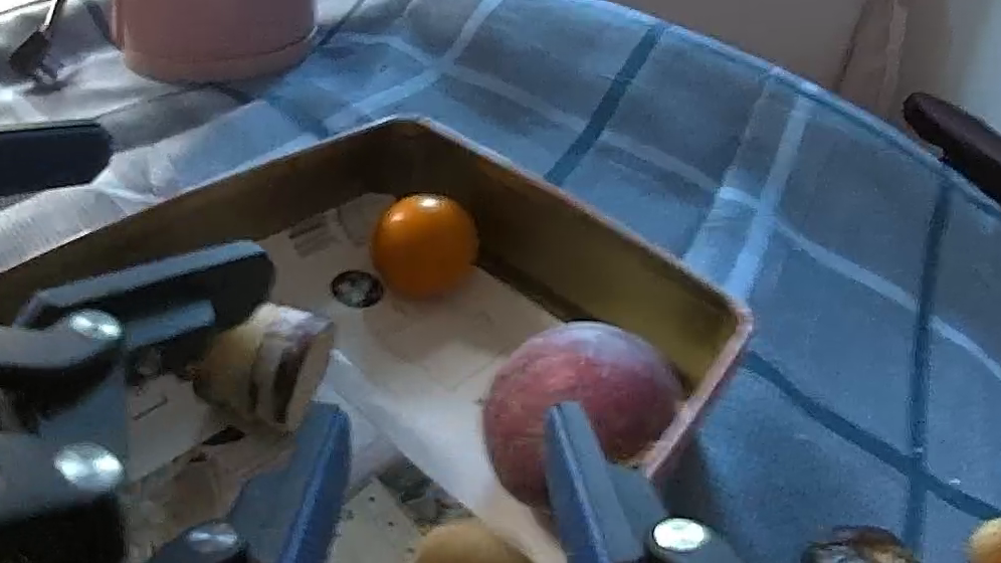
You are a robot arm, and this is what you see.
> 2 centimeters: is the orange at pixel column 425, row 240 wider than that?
Yes.
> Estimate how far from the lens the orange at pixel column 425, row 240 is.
~204 millimeters.
